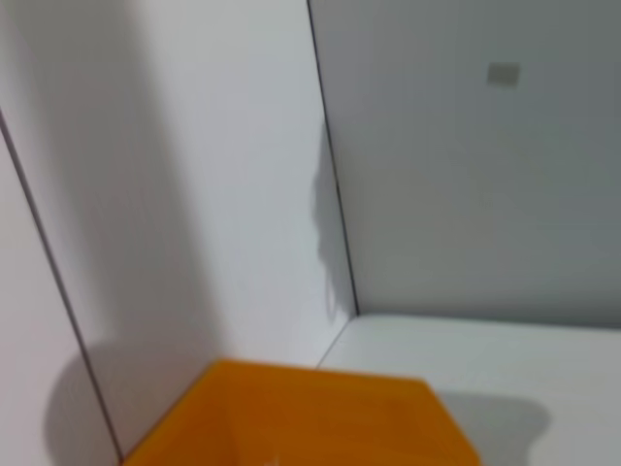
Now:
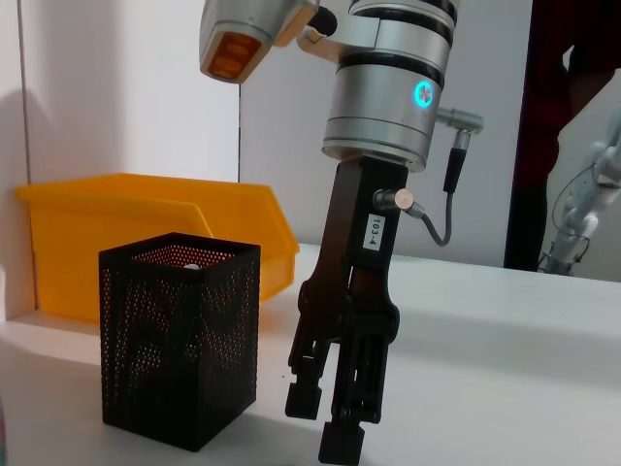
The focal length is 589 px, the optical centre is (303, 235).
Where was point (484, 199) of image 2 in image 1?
out of view
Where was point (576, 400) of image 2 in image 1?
out of view
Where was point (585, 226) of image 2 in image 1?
out of view
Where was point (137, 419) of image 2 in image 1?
out of view
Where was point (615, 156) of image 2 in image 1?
out of view
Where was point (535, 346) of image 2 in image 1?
out of view
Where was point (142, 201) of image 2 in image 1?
out of view
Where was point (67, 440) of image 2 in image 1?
out of view
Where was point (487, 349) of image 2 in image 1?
out of view
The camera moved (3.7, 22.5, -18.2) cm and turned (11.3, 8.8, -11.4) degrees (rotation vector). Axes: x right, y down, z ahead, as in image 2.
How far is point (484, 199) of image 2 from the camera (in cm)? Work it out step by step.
Same point in image 1: out of view, so can't triangulate
Estimated depth ≈ 82.1 cm
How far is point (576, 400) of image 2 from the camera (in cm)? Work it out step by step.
Same point in image 1: out of view, so can't triangulate
Estimated depth ≈ 42.4 cm
